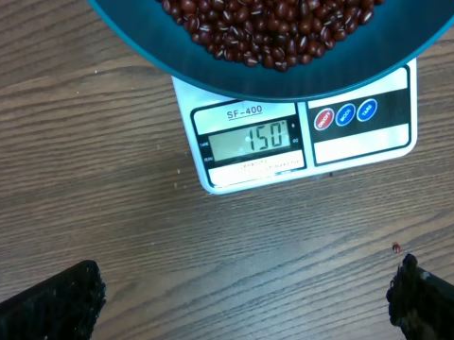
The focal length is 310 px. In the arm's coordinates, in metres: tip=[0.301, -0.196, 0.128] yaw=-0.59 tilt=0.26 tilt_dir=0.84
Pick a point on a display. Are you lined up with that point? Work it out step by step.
Display: at (264, 137)
Spot straight below the gripper: (246, 184)
Gap right in the picture ≈ 0.012 m
Gap up in the picture ≈ 0.033 m
Picture right, in the arm's axes = (cos(yaw), sin(yaw)) = (cos(-0.59), sin(-0.59)) = (0.831, -0.556)
Picture up, in the arm's axes = (-sin(yaw), cos(yaw)) = (0.556, 0.831)
Move = gap right × picture right + gap up × picture up = 0.012 × (0.831, -0.556) + 0.033 × (0.556, 0.831) = (0.028, 0.021) m
Target = tip + move = (0.301, -0.196) + (0.028, 0.021) = (0.329, -0.175) m
Length of the move = √(0.028² + 0.021²) = 0.035 m
Lined up (within 0.02 m)? 0.035 ≥ 0.02, so no
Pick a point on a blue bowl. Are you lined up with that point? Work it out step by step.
Blue bowl: at (409, 24)
Spot straight below the gripper: (246, 184)
Gap right in the picture ≈ 0.069 m
Gap up in the picture ≈ 0.089 m
Picture right, in the arm's axes = (cos(yaw), sin(yaw)) = (cos(-0.59), sin(-0.59)) = (0.831, -0.556)
Picture up, in the arm's axes = (-sin(yaw), cos(yaw)) = (0.556, 0.831)
Move = gap right × picture right + gap up × picture up = 0.069 × (0.831, -0.556) + 0.089 × (0.556, 0.831) = (0.107, 0.036) m
Target = tip + move = (0.301, -0.196) + (0.107, 0.036) = (0.408, -0.160) m
Length of the move = √(0.107² + 0.036²) = 0.113 m
Lined up (within 0.02 m)? 0.113 ≥ 0.02, so no
